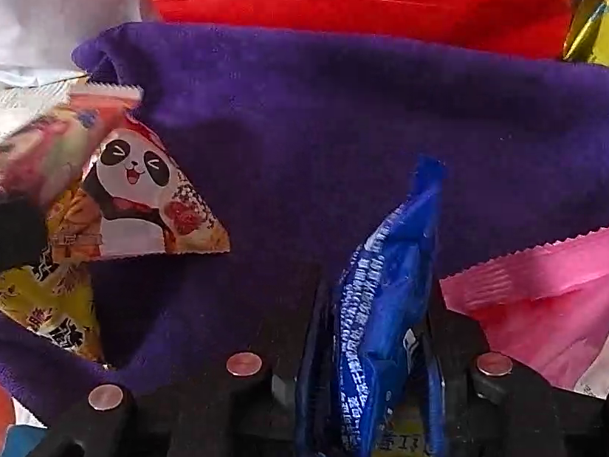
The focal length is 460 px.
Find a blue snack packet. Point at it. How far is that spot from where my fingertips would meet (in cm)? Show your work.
Where the fingertips would meet: pixel (373, 286), depth ≈ 12.9 cm
Blue snack packet: pixel (382, 293), depth ≈ 9.0 cm
Ahead = object depth − fingertip depth = 9.0 − 12.9 = -3.9 cm
Right of the fingertips ≈ 0.1 cm
Down from the fingertips ≈ -0.9 cm
Distance = √(ahead² + right² + down²) = √((-3.9)² + 0.1² + (-0.9)²) = 4.0 cm
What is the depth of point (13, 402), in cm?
15.9
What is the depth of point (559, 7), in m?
0.174
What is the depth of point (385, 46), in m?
0.196
